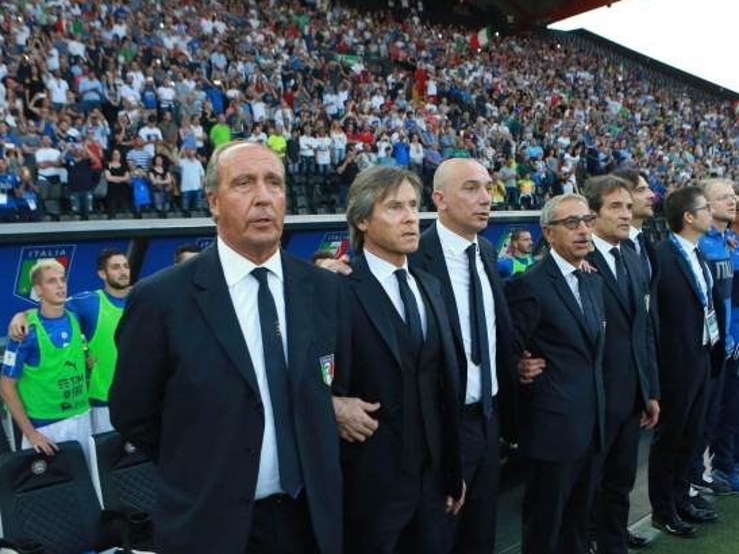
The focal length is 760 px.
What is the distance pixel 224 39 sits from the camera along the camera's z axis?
1766 cm

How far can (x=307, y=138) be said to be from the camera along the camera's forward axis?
1408 centimetres

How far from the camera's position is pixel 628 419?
12.2 feet

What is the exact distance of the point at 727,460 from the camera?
4990mm

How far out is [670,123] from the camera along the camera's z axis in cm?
2909

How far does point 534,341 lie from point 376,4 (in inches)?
1091

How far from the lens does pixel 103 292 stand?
17.0 ft

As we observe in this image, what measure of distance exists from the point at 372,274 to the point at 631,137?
25.0 metres

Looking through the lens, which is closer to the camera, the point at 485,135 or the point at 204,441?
the point at 204,441

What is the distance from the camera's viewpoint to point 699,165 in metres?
25.2

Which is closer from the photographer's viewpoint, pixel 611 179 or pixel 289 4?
pixel 611 179

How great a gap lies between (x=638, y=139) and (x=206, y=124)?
1636cm

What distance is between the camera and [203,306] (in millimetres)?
2074

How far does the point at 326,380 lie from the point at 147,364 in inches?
19.3

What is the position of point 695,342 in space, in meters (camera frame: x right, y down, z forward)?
(1.89, 0.38, 4.27)

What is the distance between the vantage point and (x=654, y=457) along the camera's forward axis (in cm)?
442

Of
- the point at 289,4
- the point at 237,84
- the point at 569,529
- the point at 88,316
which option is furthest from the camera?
the point at 289,4

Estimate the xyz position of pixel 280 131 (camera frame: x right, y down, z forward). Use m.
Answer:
(-1.64, -2.70, 14.58)

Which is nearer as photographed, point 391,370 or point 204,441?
point 204,441

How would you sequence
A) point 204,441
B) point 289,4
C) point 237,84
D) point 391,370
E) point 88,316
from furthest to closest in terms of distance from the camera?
point 289,4, point 237,84, point 88,316, point 391,370, point 204,441

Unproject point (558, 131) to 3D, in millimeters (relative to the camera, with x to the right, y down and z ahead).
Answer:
(5672, -4355, 22639)

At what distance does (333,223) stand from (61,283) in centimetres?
272

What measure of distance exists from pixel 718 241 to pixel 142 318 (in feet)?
13.0
